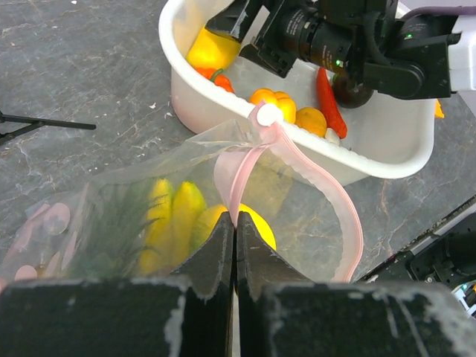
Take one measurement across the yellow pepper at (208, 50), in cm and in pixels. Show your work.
Physical span: about 5.9 cm
Endpoints: (193, 44), (232, 61)
Span in the image = sqrt((232 - 193)^2 + (61 - 44)^2) = 43 px
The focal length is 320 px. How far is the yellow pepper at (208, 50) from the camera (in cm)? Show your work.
Distance from the camera = focal length * physical span / span in the image = 320 * 5.9 / 43 = 43.9 cm
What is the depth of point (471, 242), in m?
0.462
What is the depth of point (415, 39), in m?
0.292
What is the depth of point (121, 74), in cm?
45.5
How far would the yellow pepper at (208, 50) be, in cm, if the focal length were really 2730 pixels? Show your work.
Distance from the camera = focal length * physical span / span in the image = 2730 * 5.9 / 43 = 374.6 cm
